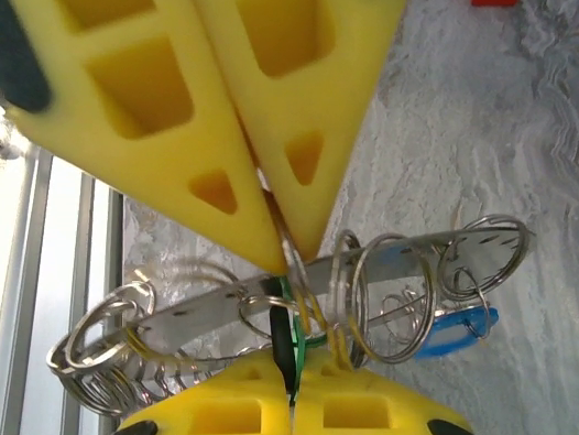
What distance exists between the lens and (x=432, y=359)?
0.198 metres

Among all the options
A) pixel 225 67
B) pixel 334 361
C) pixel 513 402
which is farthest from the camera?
pixel 513 402

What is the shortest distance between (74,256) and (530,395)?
23.9 centimetres

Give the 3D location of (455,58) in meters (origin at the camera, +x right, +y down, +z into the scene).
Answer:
(0.107, -0.103, 0.277)

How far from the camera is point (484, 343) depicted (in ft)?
0.651

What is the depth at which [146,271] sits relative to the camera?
23.1cm

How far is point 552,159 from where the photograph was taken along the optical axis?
23.8cm

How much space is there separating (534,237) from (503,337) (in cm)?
5.6

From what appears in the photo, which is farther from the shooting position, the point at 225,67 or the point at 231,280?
the point at 231,280

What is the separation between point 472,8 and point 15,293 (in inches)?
13.41

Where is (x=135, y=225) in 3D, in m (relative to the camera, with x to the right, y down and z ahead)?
(-0.087, 0.004, 0.244)

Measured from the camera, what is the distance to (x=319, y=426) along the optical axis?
0.208 feet

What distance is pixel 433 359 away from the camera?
0.198 m

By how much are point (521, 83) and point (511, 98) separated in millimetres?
14

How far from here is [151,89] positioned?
5.5 cm

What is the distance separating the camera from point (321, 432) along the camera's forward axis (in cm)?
6.2

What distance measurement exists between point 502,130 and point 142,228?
0.705ft

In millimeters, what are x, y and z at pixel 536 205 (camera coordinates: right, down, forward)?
(131, -6, 226)

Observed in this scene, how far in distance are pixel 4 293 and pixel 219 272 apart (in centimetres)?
12.1

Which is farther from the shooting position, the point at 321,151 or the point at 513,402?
the point at 513,402

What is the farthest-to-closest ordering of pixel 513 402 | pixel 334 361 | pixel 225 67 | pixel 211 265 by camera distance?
pixel 211 265 → pixel 513 402 → pixel 334 361 → pixel 225 67

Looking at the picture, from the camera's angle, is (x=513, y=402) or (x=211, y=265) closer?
(x=513, y=402)

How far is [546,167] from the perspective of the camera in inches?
9.27
